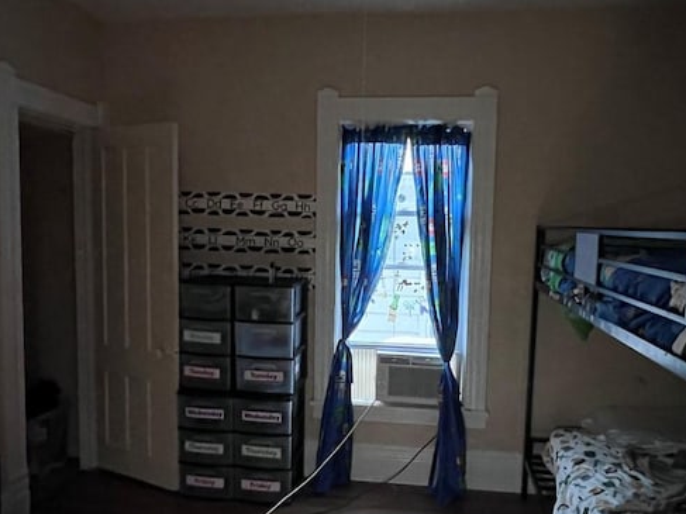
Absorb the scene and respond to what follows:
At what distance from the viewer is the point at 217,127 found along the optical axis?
3.23m

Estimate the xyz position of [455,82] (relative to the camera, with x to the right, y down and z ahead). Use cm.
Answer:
(60, -93, 303)

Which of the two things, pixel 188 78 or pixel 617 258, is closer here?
pixel 617 258

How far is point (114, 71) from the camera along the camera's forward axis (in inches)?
130

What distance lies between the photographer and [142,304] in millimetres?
3070

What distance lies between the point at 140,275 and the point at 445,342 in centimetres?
170

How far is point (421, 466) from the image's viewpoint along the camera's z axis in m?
3.15

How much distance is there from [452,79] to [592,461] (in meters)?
2.00

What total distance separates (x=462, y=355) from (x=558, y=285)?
2.98 ft

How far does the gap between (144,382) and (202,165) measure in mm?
1260

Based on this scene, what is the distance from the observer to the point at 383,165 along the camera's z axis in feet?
10.1

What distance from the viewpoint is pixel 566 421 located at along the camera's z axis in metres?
3.02

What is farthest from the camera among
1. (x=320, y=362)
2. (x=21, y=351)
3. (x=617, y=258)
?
(x=320, y=362)

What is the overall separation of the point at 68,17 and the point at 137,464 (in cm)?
243

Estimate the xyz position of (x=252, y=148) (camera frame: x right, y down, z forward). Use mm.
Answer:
(-505, -607, 3201)

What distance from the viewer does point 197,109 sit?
10.6 feet

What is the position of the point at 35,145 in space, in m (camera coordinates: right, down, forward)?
(-1.79, -0.65, 3.36)

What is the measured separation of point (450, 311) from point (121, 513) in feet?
6.53

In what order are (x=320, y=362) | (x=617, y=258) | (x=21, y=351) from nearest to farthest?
(x=617, y=258)
(x=21, y=351)
(x=320, y=362)

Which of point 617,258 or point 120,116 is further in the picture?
point 120,116

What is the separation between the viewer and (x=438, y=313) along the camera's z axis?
3.05 m

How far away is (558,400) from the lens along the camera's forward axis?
3032mm

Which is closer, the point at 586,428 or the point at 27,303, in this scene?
the point at 586,428
